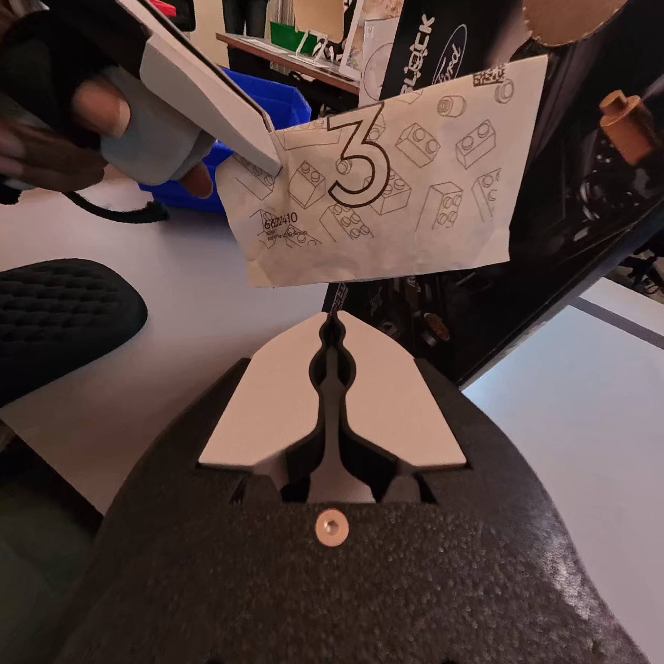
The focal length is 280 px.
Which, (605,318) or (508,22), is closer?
(508,22)

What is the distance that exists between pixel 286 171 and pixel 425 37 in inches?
3.64

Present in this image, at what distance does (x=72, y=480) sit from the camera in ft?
0.60

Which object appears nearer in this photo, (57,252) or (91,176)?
(91,176)

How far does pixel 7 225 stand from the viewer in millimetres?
313

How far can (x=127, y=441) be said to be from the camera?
0.20 m

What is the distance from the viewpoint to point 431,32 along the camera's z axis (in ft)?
0.43

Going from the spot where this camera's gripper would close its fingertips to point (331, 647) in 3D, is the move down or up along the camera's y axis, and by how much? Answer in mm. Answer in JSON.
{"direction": "down", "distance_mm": 51}

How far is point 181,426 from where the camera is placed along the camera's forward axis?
72mm

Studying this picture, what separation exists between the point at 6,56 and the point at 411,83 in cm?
16.2

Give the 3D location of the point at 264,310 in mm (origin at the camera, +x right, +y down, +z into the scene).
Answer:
(-77, -25, 316)

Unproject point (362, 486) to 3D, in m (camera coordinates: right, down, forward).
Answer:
(0.024, 0.121, 0.219)

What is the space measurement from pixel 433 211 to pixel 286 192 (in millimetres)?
68

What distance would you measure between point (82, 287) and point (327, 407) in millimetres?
255

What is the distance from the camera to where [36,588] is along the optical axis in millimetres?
134

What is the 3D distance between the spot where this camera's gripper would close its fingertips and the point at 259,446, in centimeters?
8.7

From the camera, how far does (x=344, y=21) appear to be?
62.96 inches

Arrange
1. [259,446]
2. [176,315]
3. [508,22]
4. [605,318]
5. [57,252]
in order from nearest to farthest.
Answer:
[259,446] → [508,22] → [176,315] → [57,252] → [605,318]

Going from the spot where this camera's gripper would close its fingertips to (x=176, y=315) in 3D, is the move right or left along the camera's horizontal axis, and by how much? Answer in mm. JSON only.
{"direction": "left", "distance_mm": 159}

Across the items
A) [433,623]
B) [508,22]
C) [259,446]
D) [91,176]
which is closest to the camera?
[433,623]

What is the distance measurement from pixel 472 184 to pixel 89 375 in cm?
29.7

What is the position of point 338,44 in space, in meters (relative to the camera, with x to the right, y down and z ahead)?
(0.043, -1.830, 1.775)

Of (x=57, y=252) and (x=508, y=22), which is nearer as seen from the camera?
(x=508, y=22)

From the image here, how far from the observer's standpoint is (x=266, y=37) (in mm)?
2894

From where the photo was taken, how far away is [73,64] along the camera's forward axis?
0.319 ft

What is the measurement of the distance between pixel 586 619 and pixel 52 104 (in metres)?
0.19

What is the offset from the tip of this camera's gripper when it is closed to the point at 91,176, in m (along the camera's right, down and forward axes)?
(-0.130, -0.076, 0.006)
